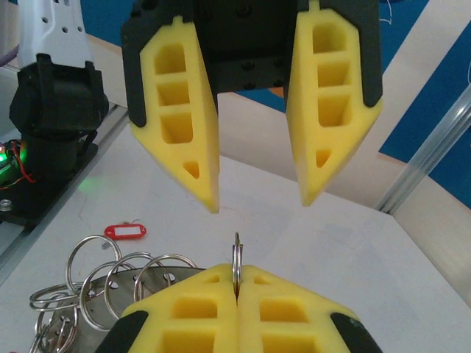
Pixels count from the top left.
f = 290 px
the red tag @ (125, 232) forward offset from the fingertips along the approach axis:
21 cm
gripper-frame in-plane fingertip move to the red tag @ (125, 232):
left: 13 cm, down: 14 cm
